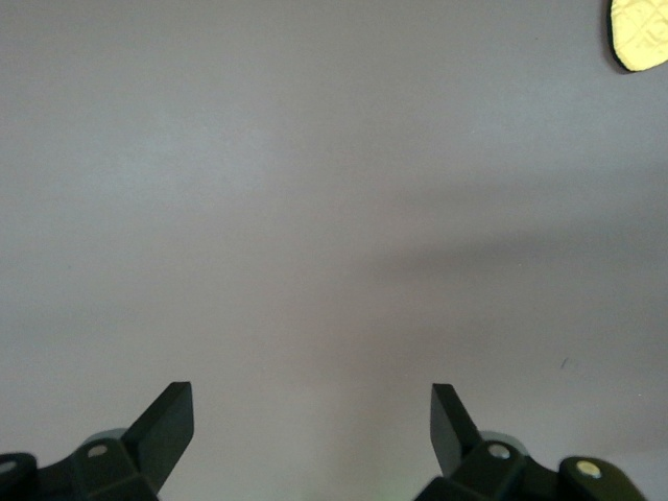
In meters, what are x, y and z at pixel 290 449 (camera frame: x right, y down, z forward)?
(-0.075, 0.311, 0.644)

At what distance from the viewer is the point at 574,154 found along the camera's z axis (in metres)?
0.560

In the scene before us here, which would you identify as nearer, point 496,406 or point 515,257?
point 515,257

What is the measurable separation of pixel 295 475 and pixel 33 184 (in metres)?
0.583

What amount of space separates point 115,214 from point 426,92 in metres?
0.458

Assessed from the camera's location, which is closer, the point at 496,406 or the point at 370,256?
the point at 370,256

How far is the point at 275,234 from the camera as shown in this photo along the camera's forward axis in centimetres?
57.2

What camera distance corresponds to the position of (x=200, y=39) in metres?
0.518

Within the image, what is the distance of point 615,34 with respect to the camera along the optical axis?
0.515m

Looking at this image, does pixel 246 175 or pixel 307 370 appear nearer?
pixel 246 175

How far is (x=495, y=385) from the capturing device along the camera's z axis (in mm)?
630

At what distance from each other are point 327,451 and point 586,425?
1.379 feet

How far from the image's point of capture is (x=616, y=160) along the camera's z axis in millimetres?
563

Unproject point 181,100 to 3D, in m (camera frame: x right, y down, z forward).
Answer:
(-0.207, -0.204, 0.533)

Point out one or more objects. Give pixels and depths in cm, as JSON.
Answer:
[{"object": "mitt", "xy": [639, 31], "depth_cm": 51.3}]

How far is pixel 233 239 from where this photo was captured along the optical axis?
57.2 centimetres

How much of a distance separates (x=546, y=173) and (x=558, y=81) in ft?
0.399

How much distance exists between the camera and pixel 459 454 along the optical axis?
11.6 cm
